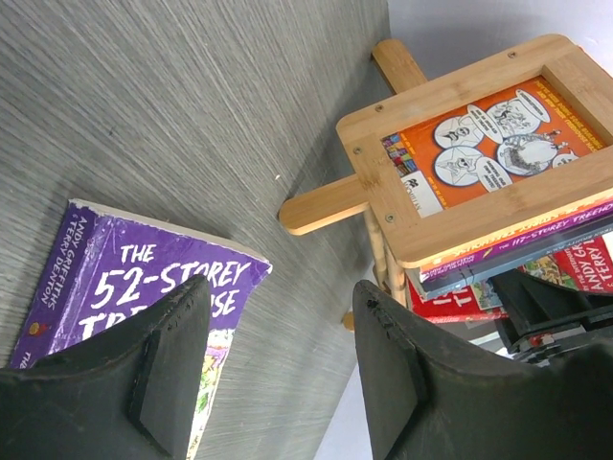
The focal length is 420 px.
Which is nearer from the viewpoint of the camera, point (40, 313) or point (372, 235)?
point (40, 313)

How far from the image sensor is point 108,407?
6.2 centimetres

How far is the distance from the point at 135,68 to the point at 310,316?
0.372m

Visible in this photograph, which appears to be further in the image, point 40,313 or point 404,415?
point 40,313

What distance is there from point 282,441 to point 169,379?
54.5 cm

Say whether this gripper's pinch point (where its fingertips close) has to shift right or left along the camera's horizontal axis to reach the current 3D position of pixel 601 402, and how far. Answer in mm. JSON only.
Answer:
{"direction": "right", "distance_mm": 35}

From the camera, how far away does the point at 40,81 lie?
143 mm

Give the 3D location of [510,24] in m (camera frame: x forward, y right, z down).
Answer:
(0.392, 0.189, -0.191)

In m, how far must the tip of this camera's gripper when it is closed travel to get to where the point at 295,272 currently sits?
0.262

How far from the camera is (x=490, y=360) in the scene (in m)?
0.071

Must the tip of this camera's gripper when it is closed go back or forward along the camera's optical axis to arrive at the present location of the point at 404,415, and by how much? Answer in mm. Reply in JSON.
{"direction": "back", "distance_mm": 68}

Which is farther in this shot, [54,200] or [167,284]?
[167,284]

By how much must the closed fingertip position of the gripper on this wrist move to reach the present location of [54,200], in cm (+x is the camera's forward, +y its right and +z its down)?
(1.3, -9.3, -3.1)

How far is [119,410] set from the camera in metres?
0.066

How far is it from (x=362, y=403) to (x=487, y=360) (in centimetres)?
83.5

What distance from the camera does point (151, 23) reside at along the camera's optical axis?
175 millimetres

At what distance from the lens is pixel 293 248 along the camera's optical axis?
1.270ft

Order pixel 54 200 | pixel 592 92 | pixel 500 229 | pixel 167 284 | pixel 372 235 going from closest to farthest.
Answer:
pixel 54 200, pixel 167 284, pixel 500 229, pixel 592 92, pixel 372 235

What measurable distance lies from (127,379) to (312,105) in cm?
29.0

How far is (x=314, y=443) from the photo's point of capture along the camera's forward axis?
30.04 inches

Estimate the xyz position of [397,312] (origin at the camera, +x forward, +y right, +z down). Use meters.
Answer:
(0.103, 0.022, 0.020)

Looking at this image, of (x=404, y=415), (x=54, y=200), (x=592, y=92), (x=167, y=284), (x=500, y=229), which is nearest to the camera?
(x=404, y=415)

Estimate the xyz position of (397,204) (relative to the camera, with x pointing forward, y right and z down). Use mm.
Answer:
(315, 68, -19)

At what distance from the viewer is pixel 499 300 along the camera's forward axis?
1.345 ft

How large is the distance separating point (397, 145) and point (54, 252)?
10.78 inches

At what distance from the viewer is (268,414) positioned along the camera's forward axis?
0.483m

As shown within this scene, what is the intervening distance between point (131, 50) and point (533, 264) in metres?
0.400
